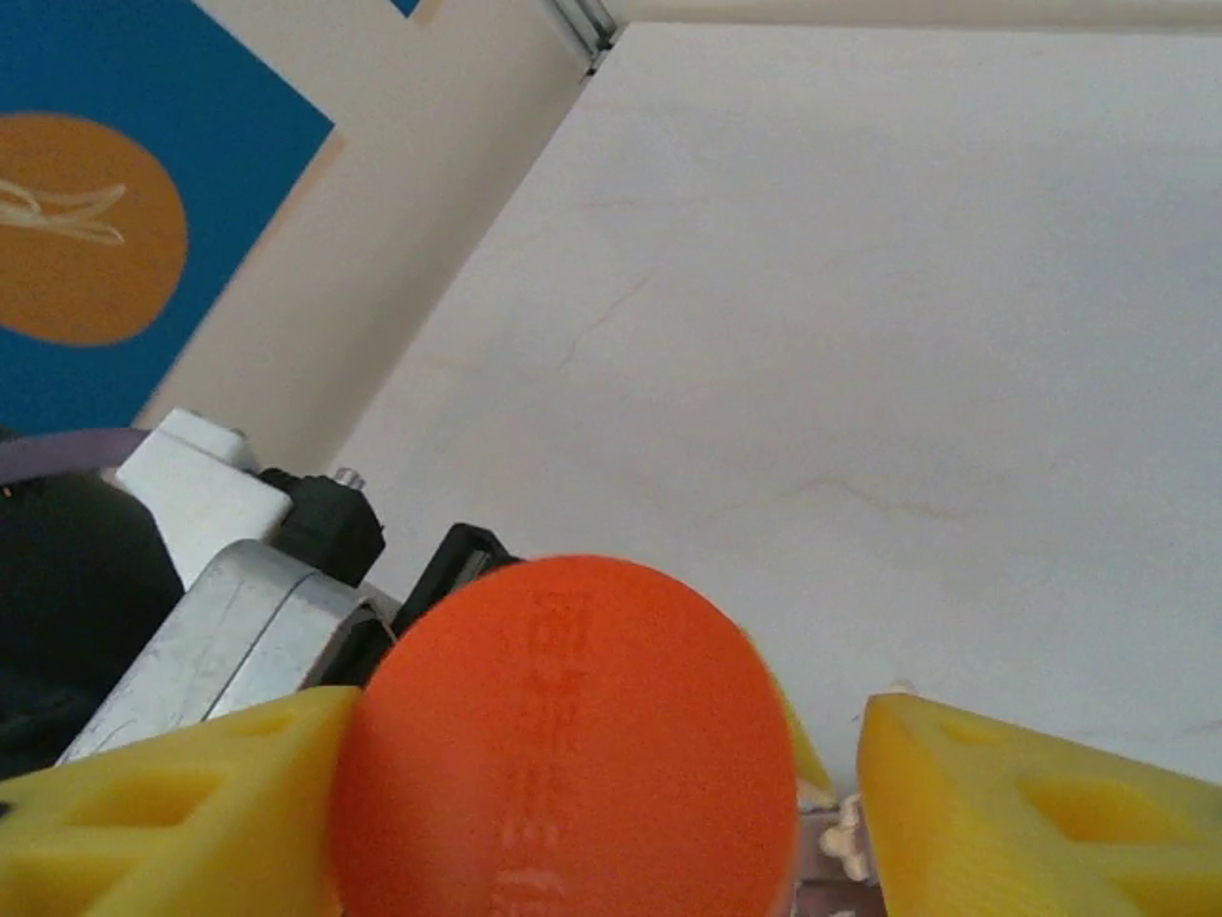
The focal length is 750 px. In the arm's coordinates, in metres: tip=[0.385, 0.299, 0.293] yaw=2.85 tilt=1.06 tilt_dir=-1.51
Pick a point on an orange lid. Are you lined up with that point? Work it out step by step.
Orange lid: at (566, 749)
Spot straight below the gripper: (618, 726)
Gap right in the image ≈ 0.004 m
Gap up in the image ≈ -0.005 m
Image right, in the arm's axes = (cos(yaw), sin(yaw)) = (cos(2.85), sin(2.85)) = (-0.958, 0.287)
Image up, in the arm's axes = (-sin(yaw), cos(yaw)) = (-0.287, -0.958)
Move = gap right × image right + gap up × image up = 0.004 × (-0.958, 0.287) + (-0.005) × (-0.287, -0.958) = (-0.002, 0.006) m
Goal = tip + move = (0.385, 0.299) + (-0.002, 0.006) = (0.383, 0.305) m
Length of the move = √((-0.002)² + 0.006²) = 0.006 m
Lined up (within 0.02 m)? 0.006 < 0.02, so yes
